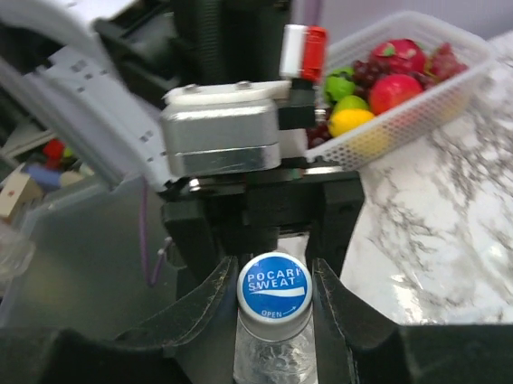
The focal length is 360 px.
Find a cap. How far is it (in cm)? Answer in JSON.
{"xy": [274, 284], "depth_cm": 13.3}
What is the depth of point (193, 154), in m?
0.125
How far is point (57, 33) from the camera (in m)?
0.298
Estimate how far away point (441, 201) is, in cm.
51.0
